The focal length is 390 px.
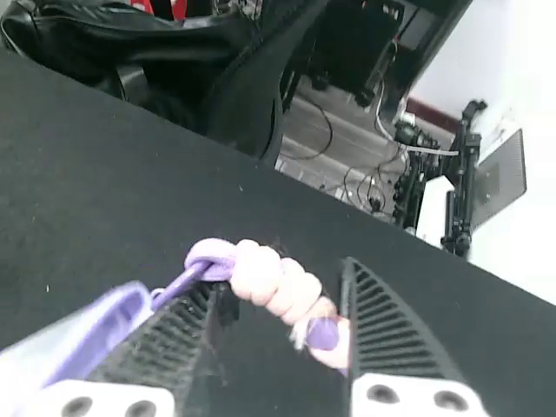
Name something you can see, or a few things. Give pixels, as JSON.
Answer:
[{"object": "pink knotted charm", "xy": [269, 282]}, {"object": "black bag", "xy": [130, 43]}, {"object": "black stand", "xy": [460, 191]}, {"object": "floor", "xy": [347, 148]}, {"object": "pouch", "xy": [78, 334]}]

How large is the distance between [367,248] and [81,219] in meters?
0.26

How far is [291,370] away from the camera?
0.31 m

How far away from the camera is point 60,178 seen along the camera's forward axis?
1.161 feet

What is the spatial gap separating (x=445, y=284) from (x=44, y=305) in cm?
35.2

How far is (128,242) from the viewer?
33.9 centimetres

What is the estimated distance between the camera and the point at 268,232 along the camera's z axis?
37.3 centimetres

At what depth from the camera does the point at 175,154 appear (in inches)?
15.56

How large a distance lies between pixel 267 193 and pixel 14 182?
8.84 inches

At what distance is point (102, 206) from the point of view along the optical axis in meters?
0.35

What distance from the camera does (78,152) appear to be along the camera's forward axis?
1.218 feet

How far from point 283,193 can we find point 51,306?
22.3cm

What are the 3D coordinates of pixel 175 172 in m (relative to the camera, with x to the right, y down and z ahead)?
(-0.094, -0.031, 0.385)

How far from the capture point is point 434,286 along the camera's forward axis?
0.38m

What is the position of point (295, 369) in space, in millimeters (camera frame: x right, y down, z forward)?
(18, 132, 315)
